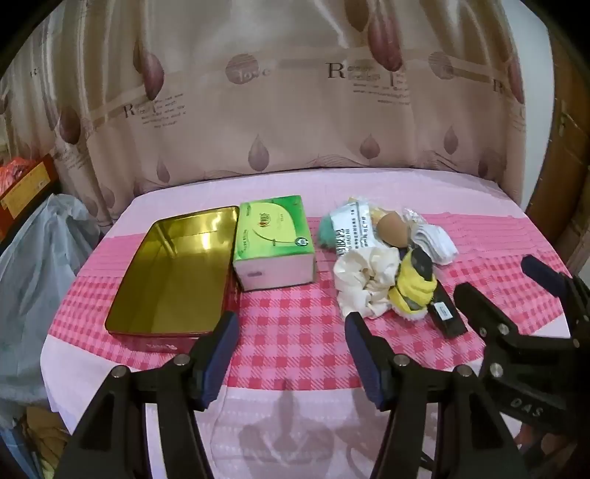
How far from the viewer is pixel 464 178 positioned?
0.489m

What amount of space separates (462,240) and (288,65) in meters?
0.504

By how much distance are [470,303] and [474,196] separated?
522 mm

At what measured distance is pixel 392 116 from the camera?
0.402 metres

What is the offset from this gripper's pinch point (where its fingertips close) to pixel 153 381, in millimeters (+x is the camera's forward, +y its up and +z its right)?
(-65, -14, -53)

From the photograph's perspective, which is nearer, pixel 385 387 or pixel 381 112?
pixel 385 387

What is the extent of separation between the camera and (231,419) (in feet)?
0.574

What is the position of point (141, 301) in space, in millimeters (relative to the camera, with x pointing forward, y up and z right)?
(288, -74, -231)

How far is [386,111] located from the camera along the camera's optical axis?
0.395 m

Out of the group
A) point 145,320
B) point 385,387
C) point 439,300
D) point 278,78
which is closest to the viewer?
point 385,387

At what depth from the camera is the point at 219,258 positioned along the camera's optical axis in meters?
0.344

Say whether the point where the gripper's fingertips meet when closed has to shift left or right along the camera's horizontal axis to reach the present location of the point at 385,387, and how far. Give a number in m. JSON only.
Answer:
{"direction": "right", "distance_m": 0.034}

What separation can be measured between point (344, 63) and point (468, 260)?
0.470 m

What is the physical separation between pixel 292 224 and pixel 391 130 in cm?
37.4

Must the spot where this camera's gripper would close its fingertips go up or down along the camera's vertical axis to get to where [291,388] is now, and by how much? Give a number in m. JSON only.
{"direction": "down", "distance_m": 0.101}

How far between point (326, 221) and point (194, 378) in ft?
0.979

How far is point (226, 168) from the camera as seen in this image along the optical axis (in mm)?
533

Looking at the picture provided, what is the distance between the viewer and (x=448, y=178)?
488 mm

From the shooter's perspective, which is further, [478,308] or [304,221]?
[304,221]

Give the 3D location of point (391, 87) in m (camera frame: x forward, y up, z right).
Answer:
(0.333, 0.338, 0.204)

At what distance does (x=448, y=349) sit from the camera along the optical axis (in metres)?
0.196

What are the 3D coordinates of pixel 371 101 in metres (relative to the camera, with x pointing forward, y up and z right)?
(0.390, 0.333, 0.176)

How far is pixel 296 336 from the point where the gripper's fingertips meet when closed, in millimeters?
125

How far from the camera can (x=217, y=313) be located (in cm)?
27.3

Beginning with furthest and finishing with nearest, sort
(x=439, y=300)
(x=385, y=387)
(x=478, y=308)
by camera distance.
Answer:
(x=439, y=300), (x=478, y=308), (x=385, y=387)

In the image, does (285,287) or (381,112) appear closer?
(285,287)

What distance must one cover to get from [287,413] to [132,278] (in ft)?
0.930
